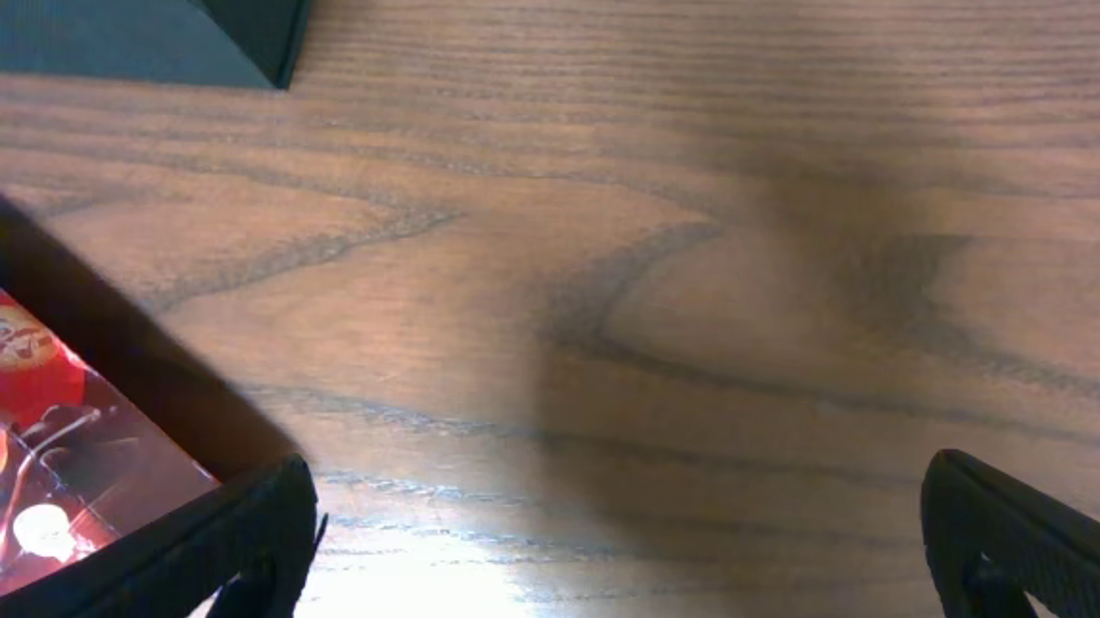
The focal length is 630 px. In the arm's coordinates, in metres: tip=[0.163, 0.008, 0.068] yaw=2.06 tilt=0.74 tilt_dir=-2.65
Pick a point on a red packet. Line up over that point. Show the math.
Red packet: pixel (96, 475)
Going straight down, the gripper lands at: (608, 491)
Error right in the image: about -0.114 m
Error up in the image: about 0.003 m
Image right, in the arm's axes = (cos(yaw), sin(yaw)) = (cos(2.06), sin(2.06)) = (-0.470, 0.883)
Image up, in the arm's axes = (-sin(yaw), cos(yaw)) = (-0.883, -0.470)
Move = error right * image right + error up * image up = -0.114 * (-0.470, 0.883) + 0.003 * (-0.883, -0.470) = (0.051, -0.102) m
Target = tip + move = (0.163, 0.008) + (0.051, -0.102) = (0.214, -0.094) m
Length of the move = sqrt(0.051^2 + (-0.102)^2) = 0.114 m
Lined up before moving (within 0.02 m)? 0.114 >= 0.02, so no
